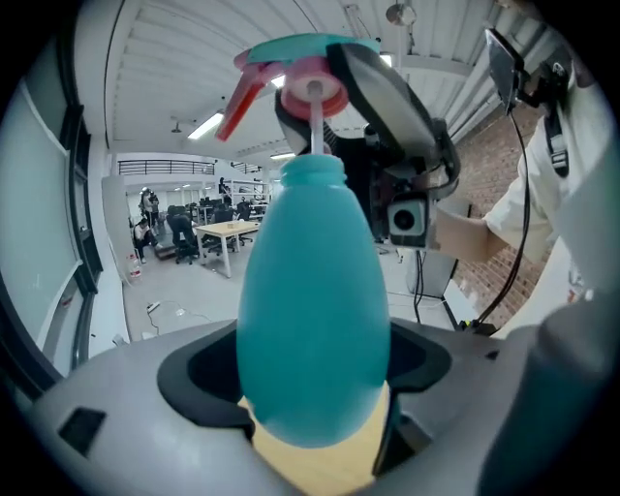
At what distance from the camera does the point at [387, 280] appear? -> 2.45 meters
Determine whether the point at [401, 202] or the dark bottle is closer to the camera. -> I can't answer that: there isn't a dark bottle in the photo.
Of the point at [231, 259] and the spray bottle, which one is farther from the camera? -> the point at [231, 259]
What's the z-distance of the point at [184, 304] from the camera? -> 1.53 meters
